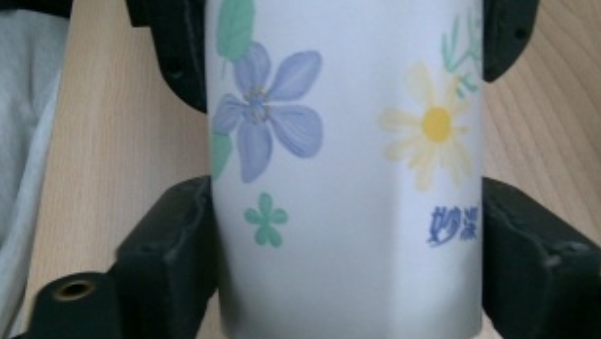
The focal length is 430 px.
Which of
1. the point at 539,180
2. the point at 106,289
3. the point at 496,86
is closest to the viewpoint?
the point at 106,289

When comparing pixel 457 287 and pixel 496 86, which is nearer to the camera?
pixel 457 287

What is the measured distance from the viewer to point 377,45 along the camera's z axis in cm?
6.2

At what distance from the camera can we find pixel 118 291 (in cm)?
6.2

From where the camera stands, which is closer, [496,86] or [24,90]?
[496,86]

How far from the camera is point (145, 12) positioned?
0.272 ft

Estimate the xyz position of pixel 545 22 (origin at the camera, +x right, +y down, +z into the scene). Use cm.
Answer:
(11.7, -7.0, 20.2)

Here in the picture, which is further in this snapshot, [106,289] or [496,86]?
[496,86]

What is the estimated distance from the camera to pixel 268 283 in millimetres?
69

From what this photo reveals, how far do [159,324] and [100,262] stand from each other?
124mm

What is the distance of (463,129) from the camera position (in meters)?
0.069

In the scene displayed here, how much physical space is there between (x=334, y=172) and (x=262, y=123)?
1.4 centimetres

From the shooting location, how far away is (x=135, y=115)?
202 mm

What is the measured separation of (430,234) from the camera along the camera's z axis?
0.218ft

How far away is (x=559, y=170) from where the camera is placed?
0.168 meters

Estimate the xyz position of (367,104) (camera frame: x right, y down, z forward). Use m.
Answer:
(0.010, -0.010, 0.063)

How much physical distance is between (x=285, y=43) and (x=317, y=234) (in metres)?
0.029

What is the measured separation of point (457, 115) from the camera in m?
0.068

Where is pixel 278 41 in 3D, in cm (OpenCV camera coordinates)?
(-0.3, -1.9, 6.4)

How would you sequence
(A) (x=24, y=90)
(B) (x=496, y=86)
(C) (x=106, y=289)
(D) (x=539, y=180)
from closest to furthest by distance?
(C) (x=106, y=289)
(D) (x=539, y=180)
(B) (x=496, y=86)
(A) (x=24, y=90)

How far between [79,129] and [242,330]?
6.57 inches

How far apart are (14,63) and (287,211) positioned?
0.233 metres
